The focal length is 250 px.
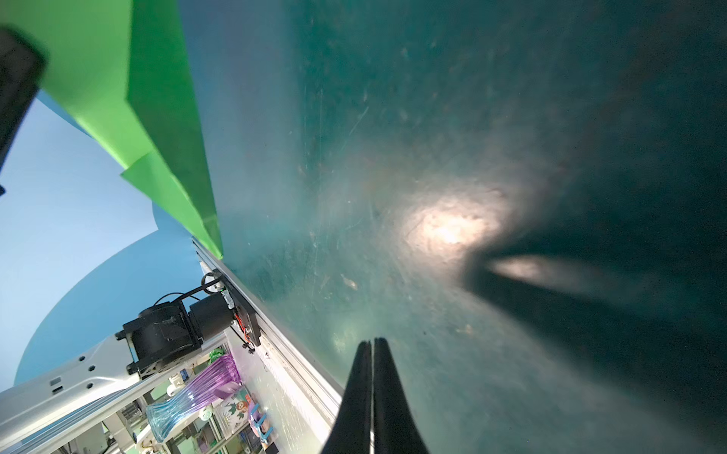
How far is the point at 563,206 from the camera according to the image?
7.1 cm

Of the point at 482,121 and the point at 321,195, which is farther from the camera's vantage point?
the point at 321,195

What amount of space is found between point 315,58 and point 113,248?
28.98 inches

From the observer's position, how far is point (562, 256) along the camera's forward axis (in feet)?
0.247

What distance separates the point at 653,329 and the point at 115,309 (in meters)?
0.886

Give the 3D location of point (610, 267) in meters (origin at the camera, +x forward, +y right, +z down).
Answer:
(0.068, 0.066, 0.014)

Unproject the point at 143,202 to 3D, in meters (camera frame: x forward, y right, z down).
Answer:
(0.604, -0.525, -0.020)

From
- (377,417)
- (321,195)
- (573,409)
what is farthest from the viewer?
(321,195)

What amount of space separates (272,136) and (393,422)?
170 mm

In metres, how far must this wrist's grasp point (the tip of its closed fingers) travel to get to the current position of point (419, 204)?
0.060

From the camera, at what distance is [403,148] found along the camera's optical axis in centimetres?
10.4

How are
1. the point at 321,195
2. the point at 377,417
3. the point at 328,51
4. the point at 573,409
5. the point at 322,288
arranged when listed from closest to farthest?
the point at 377,417 < the point at 573,409 < the point at 328,51 < the point at 321,195 < the point at 322,288

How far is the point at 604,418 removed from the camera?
8.0 cm

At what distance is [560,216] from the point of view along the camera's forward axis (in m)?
0.072

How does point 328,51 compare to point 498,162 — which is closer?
point 498,162

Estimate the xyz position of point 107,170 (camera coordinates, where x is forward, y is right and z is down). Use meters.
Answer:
(0.553, -0.560, -0.083)

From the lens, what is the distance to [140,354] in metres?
0.348

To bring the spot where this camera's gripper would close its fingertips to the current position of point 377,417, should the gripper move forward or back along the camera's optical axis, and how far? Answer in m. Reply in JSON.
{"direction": "back", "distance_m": 0.032}

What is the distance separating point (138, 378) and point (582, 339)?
48.1 cm

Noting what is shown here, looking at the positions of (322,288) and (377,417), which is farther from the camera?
(322,288)

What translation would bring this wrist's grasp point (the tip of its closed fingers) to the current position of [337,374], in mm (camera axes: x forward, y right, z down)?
(135, -23, 87)

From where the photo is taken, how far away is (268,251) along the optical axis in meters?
0.263

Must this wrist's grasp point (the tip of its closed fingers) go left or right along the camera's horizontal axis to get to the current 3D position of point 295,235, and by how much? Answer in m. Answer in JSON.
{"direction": "left", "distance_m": 0.054}

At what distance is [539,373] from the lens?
0.091m

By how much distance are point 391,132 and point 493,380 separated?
106 mm

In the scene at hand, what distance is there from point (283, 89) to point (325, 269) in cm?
11.4

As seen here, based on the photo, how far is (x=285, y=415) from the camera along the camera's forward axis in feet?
1.442
